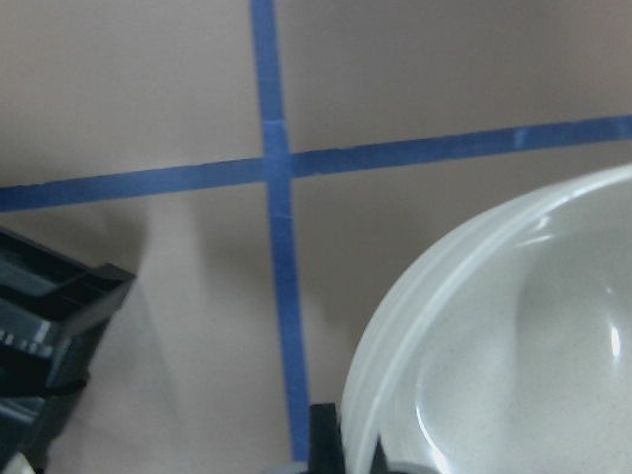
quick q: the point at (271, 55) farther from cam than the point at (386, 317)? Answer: Yes.
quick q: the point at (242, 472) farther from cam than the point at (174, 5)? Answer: Yes.
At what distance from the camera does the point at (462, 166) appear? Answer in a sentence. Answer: The camera is separated from the point at (462, 166) by 0.229 m.
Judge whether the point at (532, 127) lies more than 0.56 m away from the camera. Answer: No.
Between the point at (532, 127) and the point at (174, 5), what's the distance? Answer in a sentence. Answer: The segment joining the point at (532, 127) and the point at (174, 5) has a length of 0.148 m.
